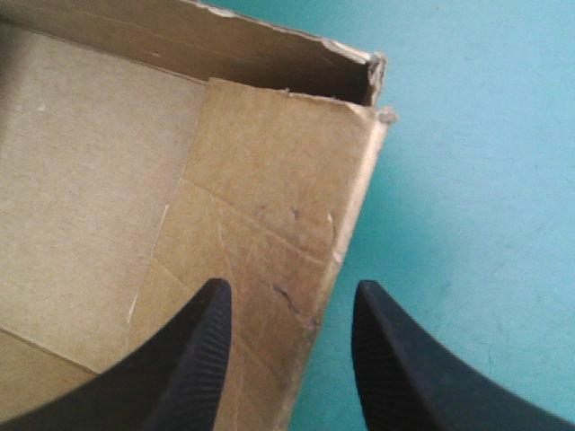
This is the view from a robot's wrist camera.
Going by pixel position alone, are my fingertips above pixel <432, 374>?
Yes.
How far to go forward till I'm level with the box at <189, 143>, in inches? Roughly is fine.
The box at <189, 143> is 5 inches ahead.
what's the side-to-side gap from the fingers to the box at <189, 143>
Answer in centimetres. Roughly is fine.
Roughly 5 centimetres to the left.
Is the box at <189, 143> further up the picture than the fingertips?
Yes.
